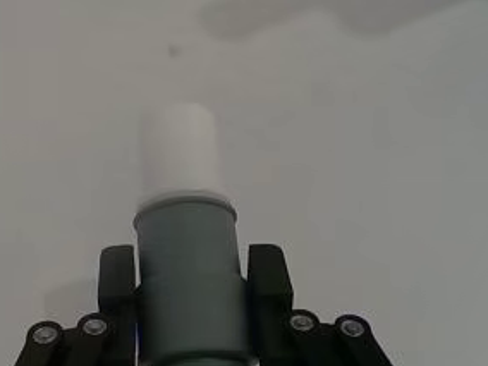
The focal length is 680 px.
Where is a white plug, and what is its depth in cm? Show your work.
Position in the image: (179, 150)
Opposite edges: (139, 157), (218, 150)
Apparent size = sqrt((218 - 139)^2 + (157 - 150)^2) = 79 px
Actual size ≈ 2.1 cm
Distance = focal length * actual size / apparent size = 680 * 2.1 / 79 = 18.1 cm
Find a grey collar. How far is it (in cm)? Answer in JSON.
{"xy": [189, 270], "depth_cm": 15.0}
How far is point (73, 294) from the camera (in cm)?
25.9
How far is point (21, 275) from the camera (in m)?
0.268
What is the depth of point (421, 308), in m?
0.231
